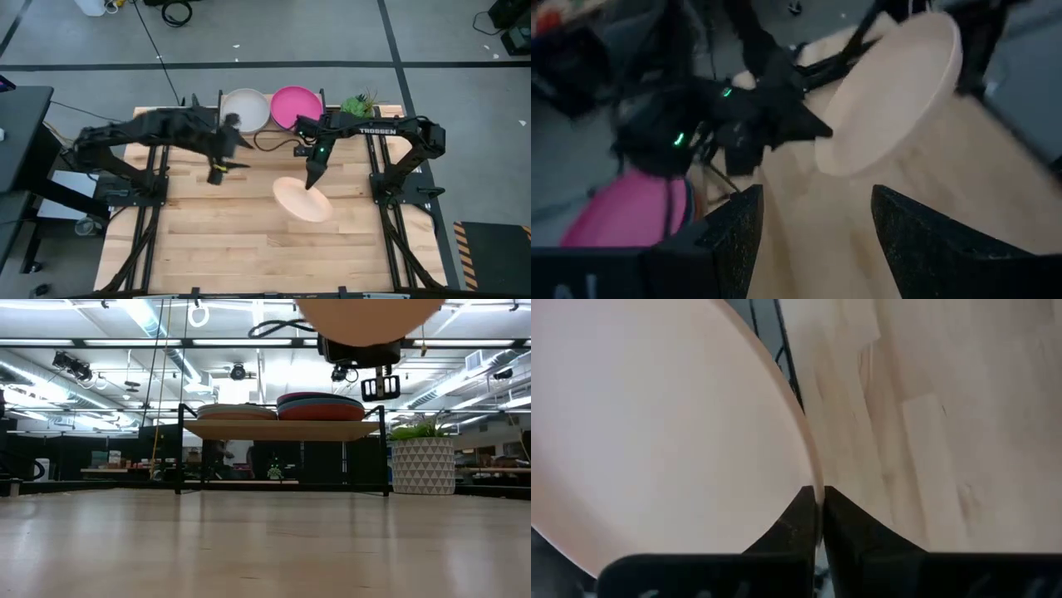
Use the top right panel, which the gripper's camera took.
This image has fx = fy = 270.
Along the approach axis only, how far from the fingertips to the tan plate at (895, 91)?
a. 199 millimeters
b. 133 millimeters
a
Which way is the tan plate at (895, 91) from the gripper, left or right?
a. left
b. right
b
